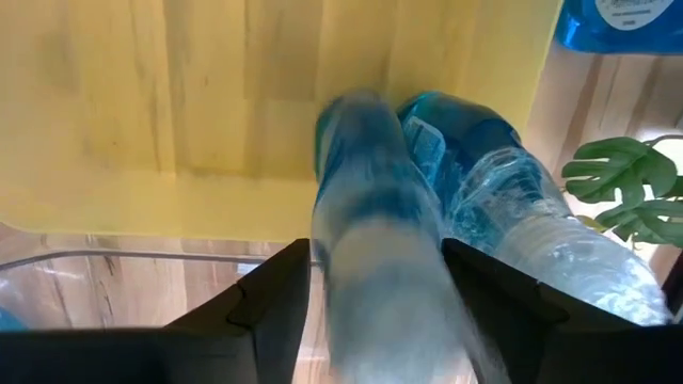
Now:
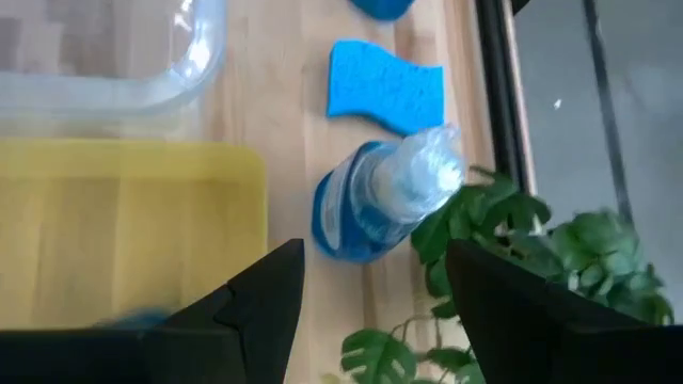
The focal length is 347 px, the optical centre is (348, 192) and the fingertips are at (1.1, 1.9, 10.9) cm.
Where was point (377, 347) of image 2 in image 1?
[626, 160]
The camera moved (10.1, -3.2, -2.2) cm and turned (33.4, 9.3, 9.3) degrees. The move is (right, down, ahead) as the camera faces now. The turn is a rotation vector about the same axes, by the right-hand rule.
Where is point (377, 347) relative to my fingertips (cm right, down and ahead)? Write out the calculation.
Same point in image 1: (626, 160)
Lens distortion: small
Without the rotation = (626, 160) rotated by (-33.4, -9.3, -9.3) degrees = (569, 326)
Parallax in x = 569 - 377 = 192 px
Pixels from centre = 569 - 348 = 221 px
Depth = (focal length * move right - pixels from centre * move ahead) / parallax = (347 * 10.1 - 221 * (-2.2)) / 192 = (3504.7 - (-486.2)) / 192 = 3990.9 / 192 = 20.8 cm
Right of the camera = (x - centre x) * depth / focal length = (377 - 348) * 20.8 / 347 = 1.7 cm
Down from the camera = (y - centre y) * depth / focal length = (347 - 192) * 20.8 / 347 = 9.3 cm
From the fingertips = (right, down, depth) - fingertips = (1.7, 9.3, 20.8) - (1.1, 1.9, 10.9) = (0.6, 7.4, 9.9) cm
If I closed now, would that point be between the fingertips? no
